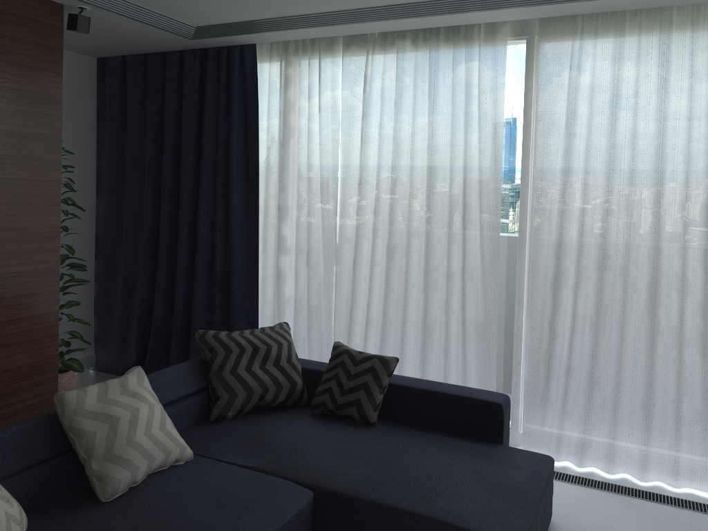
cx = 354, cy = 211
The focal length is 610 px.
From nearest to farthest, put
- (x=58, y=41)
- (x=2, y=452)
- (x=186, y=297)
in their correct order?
(x=2, y=452) → (x=58, y=41) → (x=186, y=297)

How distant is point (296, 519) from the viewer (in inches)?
93.2

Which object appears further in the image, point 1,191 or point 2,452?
point 1,191

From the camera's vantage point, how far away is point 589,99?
11.2 ft

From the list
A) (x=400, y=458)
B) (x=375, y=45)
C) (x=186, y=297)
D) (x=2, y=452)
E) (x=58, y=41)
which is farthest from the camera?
(x=186, y=297)

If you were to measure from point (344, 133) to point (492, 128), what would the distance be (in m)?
1.00

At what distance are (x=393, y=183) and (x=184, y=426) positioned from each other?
1.89 m

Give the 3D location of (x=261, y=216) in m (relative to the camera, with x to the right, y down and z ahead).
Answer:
(-0.68, 0.04, 4.46)

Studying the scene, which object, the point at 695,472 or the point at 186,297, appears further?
the point at 186,297

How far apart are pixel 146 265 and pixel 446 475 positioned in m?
3.05

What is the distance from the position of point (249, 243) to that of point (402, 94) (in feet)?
5.04

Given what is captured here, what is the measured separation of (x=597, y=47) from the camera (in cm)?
339

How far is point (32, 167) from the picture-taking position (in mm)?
3365

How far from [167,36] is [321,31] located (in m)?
1.11

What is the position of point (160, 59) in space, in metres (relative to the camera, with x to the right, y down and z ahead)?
(-1.50, -1.17, 4.72)

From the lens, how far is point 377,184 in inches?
158

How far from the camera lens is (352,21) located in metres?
3.65

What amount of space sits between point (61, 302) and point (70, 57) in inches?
75.7

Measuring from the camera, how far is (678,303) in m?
3.24

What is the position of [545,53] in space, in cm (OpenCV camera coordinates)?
(110, -91, 351)

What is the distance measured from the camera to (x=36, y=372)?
3443 millimetres

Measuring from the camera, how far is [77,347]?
16.2 ft

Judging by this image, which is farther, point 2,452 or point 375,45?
point 375,45
